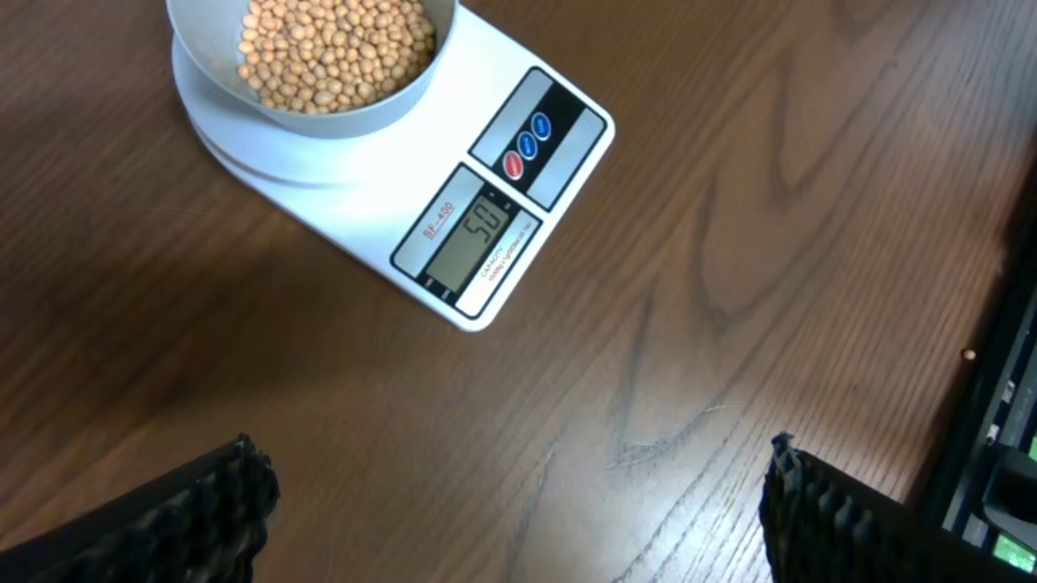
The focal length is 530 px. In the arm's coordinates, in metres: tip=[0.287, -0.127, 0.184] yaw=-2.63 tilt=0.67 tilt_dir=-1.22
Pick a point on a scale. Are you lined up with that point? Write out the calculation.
Scale: at (438, 195)
Going straight down, the gripper lands at: (475, 429)
Gap right in the image ≈ -0.024 m
Gap up in the image ≈ 0.121 m
Image right, in the arm's axes = (cos(yaw), sin(yaw)) = (cos(-2.63), sin(-2.63)) = (-0.872, -0.490)
Image up, in the arm's axes = (-sin(yaw), cos(yaw)) = (0.490, -0.872)
Move = gap right × image right + gap up × image up = -0.024 × (-0.872, -0.490) + 0.121 × (0.490, -0.872) = (0.080, -0.094) m
Goal = tip + move = (0.287, -0.127) + (0.080, -0.094) = (0.367, -0.221) m
Length of the move = √(0.080² + (-0.094)²) = 0.123 m
Lined up (within 0.02 m)? 0.123 ≥ 0.02, so no
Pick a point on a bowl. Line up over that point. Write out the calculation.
Bowl: at (196, 23)
Going straight down, the gripper lands at: (475, 429)
Gap right in the image ≈ -0.124 m
Gap up in the image ≈ 0.168 m
Image right, in the arm's axes = (cos(yaw), sin(yaw)) = (cos(-2.63), sin(-2.63)) = (-0.872, -0.490)
Image up, in the arm's axes = (-sin(yaw), cos(yaw)) = (0.490, -0.872)
Move = gap right × image right + gap up × image up = -0.124 × (-0.872, -0.490) + 0.168 × (0.490, -0.872) = (0.190, -0.086) m
Goal = tip + move = (0.287, -0.127) + (0.190, -0.086) = (0.477, -0.213) m
Length of the move = √(0.190² + (-0.086)²) = 0.209 m
Lined up already (within 0.02 m)? 0.209 ≥ 0.02, so no
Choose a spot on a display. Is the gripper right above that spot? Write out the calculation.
Display: at (477, 232)
Going straight down, the gripper lands at: (475, 429)
Gap right in the image ≈ -0.003 m
Gap up in the image ≈ 0.103 m
Image right, in the arm's axes = (cos(yaw), sin(yaw)) = (cos(-2.63), sin(-2.63)) = (-0.872, -0.490)
Image up, in the arm's axes = (-sin(yaw), cos(yaw)) = (0.490, -0.872)
Move = gap right × image right + gap up × image up = -0.003 × (-0.872, -0.490) + 0.103 × (0.490, -0.872) = (0.053, -0.088) m
Goal = tip + move = (0.287, -0.127) + (0.053, -0.088) = (0.340, -0.215) m
Length of the move = √(0.053² + (-0.088)²) = 0.103 m
Lined up (within 0.02 m)? 0.103 ≥ 0.02, so no
